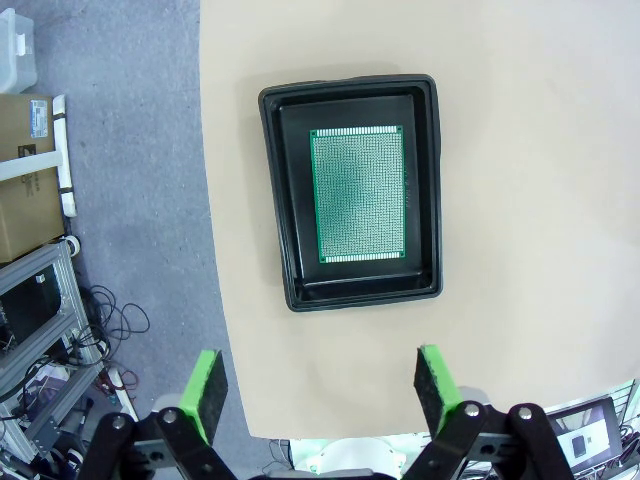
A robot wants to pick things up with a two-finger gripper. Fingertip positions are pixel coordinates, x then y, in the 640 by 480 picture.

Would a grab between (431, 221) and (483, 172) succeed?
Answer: No

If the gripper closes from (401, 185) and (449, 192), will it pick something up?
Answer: Yes

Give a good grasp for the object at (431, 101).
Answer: [[407, 188], [443, 186]]

